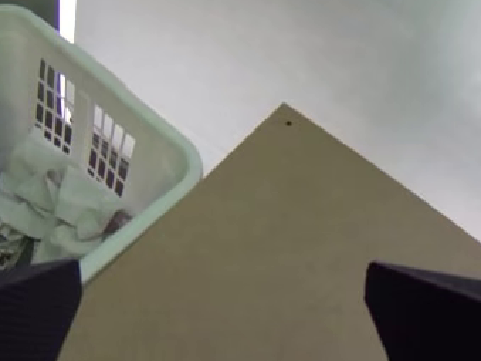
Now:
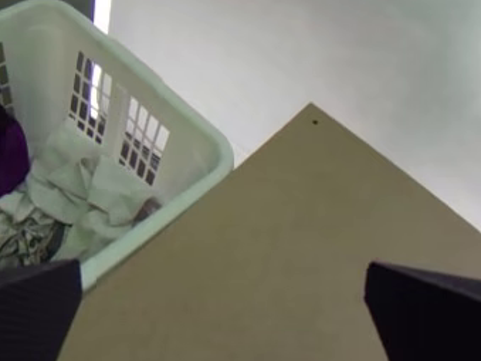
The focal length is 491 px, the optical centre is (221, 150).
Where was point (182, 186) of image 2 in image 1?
[151, 197]
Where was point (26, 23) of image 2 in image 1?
out of view
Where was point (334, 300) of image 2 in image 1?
[314, 313]
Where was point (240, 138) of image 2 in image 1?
[207, 146]
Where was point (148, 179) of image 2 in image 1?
[117, 190]
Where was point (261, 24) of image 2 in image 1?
[230, 23]
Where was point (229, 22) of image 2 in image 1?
[196, 21]
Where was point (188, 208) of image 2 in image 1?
[156, 222]
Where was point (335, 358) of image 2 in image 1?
out of view
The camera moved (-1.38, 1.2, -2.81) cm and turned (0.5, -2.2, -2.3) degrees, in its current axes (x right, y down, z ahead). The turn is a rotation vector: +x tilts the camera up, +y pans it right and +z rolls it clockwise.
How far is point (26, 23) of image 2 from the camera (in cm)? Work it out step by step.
Same point in image 1: out of view, so can't triangulate
Depth ≈ 66.9 cm
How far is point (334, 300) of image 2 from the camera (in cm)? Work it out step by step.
Same point in image 1: (314, 313)
Lens distortion: too large to triangulate
Depth ≈ 45.4 cm
